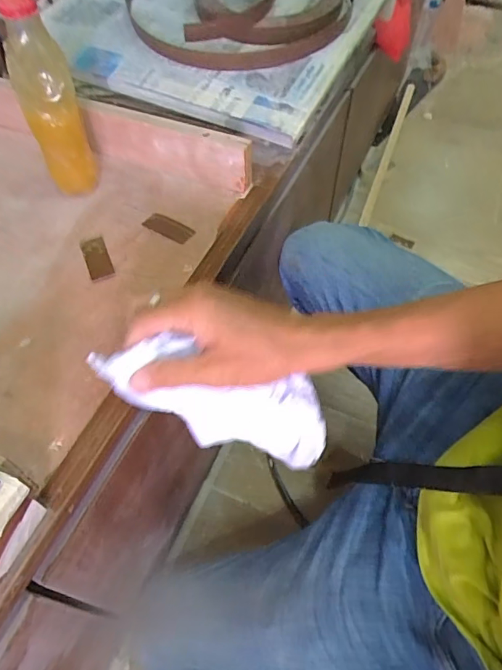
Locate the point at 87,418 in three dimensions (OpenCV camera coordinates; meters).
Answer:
(-0.122, 0.062, 0.341)

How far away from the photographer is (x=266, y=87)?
55.6 cm

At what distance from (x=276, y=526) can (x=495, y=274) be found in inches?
30.06

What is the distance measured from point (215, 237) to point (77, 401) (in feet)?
0.691

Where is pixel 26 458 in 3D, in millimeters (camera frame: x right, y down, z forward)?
(-159, 87, 324)

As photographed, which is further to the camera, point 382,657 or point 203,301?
point 382,657

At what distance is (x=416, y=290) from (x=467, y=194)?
2.501ft

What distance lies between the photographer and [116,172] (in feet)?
1.724

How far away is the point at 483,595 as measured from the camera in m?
0.349

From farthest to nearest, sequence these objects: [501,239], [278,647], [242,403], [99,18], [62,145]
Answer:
[501,239]
[99,18]
[62,145]
[278,647]
[242,403]

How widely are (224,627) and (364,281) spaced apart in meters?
0.395

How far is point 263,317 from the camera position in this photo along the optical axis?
31.4cm

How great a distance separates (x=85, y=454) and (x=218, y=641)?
0.261 m

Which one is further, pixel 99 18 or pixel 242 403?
pixel 99 18

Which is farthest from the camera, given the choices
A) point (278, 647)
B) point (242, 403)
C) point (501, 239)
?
point (501, 239)

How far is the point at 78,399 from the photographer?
35.3 centimetres

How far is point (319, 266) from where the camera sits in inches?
22.52

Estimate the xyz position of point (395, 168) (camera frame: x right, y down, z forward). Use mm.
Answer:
(368, -425, 1169)

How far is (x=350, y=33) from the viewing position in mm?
621

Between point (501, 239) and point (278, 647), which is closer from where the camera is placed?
point (278, 647)

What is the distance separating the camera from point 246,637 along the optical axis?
43.4cm

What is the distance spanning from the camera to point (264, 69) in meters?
0.564

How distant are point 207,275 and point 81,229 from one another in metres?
0.146
